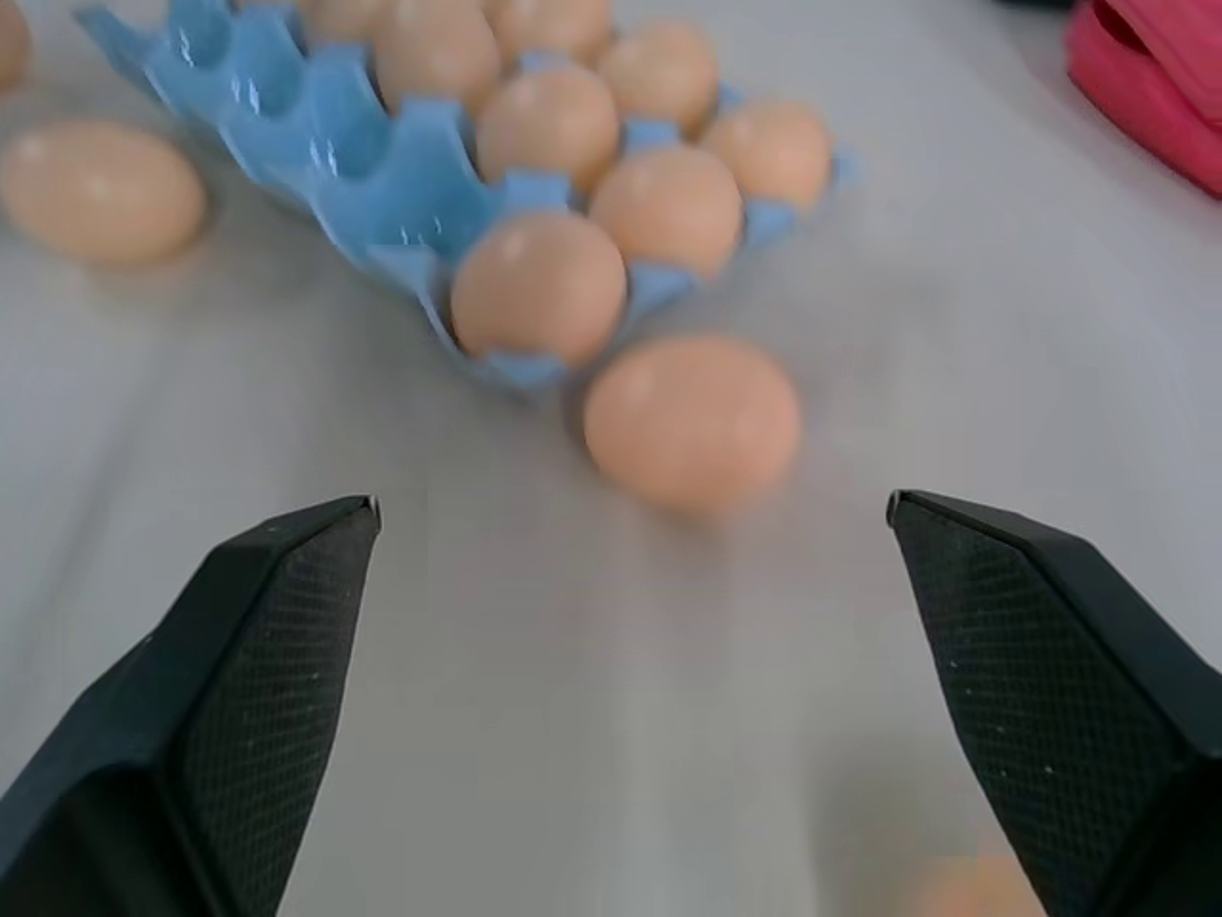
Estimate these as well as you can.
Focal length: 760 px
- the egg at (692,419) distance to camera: 18.6 centimetres
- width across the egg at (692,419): 5.5 centimetres
